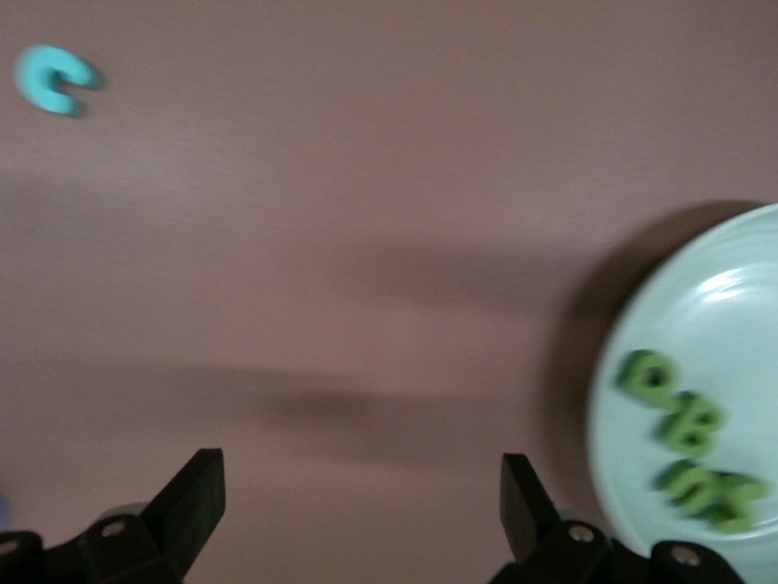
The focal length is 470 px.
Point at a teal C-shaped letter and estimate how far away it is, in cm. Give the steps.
Location: (51, 80)
Opposite edges: (36, 106), (71, 53)
Apparent size = √((71 - 36)² + (106 - 53)²) = 64 px
True size ≈ 2.6 cm
Depth = focal length · true size / apparent size = 470 · 2.6 / 64 = 19.1 cm
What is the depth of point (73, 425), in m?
0.218
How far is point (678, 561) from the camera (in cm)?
9.4
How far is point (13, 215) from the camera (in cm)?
20.2
